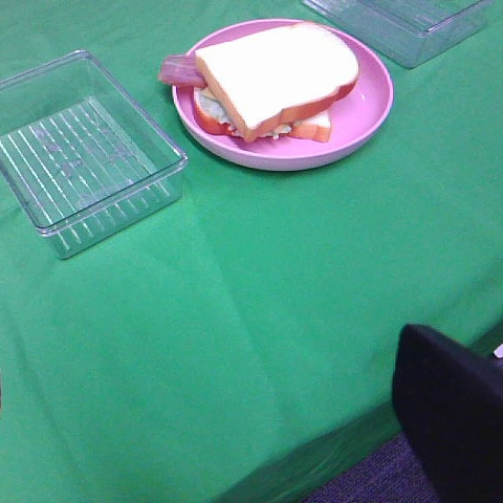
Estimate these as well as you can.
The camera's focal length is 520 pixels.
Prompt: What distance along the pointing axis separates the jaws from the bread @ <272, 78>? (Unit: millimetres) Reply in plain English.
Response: Ignoring sideways offset, the bread @ <272, 78> is ahead of the fingertips along the gripper's axis by 393 millimetres.

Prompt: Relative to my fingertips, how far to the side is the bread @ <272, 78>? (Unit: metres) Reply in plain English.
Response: The lateral offset of the bread @ <272, 78> from the gripper fingertips is 0.08 metres to the right.

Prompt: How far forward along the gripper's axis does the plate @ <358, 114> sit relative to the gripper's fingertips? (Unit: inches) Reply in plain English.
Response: The forward offset of the plate @ <358, 114> from the gripper's fingertips along the tool axis is 16 inches.

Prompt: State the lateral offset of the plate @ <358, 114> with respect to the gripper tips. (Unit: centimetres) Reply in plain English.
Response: Centering the tool tip on the plate @ <358, 114> calls for a sideways translation of 17 centimetres to the right.

